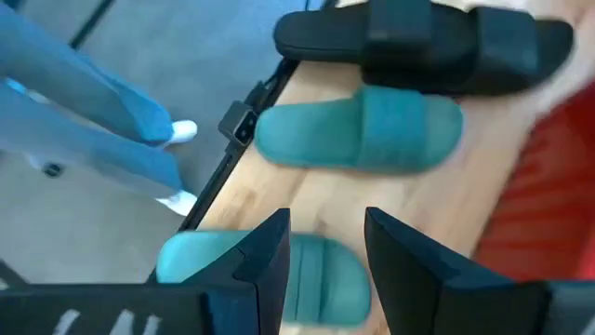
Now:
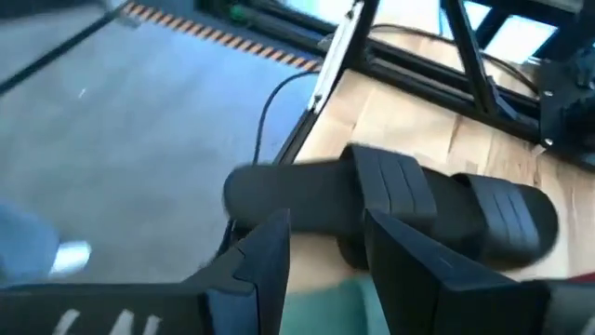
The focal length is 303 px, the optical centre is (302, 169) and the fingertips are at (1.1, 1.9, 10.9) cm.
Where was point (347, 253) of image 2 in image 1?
[364, 76]
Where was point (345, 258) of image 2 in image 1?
[363, 80]
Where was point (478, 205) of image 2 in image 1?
[479, 32]
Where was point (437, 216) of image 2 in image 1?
[432, 41]
